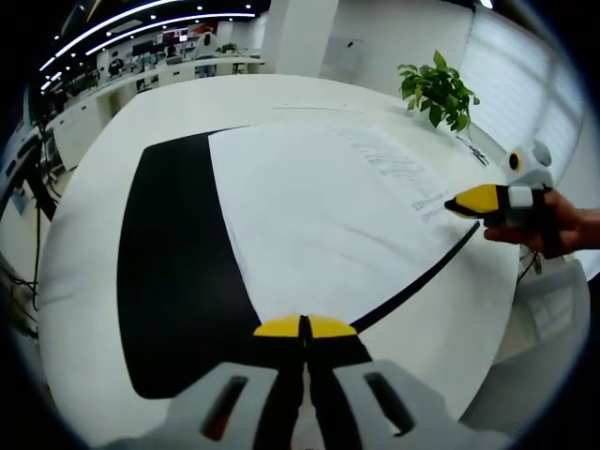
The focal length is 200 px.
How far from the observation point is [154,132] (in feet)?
0.844

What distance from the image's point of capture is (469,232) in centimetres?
22.8

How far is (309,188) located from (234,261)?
0.353ft

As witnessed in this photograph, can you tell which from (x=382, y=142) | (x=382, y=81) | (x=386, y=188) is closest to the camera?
(x=386, y=188)

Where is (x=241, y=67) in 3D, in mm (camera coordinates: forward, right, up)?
(3655, -1546, 4026)

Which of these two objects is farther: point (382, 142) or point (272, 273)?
point (382, 142)

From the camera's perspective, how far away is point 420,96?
55.6 centimetres

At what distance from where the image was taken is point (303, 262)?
0.148m

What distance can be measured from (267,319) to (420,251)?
15.5 centimetres

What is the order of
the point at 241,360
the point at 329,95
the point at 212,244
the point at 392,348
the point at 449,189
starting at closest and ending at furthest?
the point at 241,360, the point at 392,348, the point at 212,244, the point at 449,189, the point at 329,95

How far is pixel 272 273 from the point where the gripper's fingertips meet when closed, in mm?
42

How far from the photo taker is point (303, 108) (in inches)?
16.07

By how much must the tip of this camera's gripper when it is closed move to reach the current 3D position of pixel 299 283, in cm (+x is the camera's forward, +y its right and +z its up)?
(2.1, -0.5, 1.7)

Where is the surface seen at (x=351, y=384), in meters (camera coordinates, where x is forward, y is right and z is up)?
(0.047, 0.016, -0.052)

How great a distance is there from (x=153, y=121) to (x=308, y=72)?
9.477 feet

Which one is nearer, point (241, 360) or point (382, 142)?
point (241, 360)

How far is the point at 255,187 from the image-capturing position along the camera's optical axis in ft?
0.636

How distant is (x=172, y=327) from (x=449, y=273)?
263mm

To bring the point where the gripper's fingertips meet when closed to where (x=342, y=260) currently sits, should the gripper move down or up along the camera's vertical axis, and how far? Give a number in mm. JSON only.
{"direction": "up", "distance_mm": 31}

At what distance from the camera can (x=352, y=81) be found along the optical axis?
2466mm

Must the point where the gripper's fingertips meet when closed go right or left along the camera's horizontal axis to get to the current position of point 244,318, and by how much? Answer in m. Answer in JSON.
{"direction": "left", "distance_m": 0.042}

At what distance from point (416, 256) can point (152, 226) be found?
0.253m

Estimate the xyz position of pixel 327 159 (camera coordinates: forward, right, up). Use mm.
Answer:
(249, 33, 86)

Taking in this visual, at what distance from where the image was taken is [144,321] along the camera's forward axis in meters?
0.095

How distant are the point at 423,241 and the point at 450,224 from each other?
0.080 metres

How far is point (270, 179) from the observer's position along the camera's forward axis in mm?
206

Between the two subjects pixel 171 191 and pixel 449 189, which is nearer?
pixel 171 191
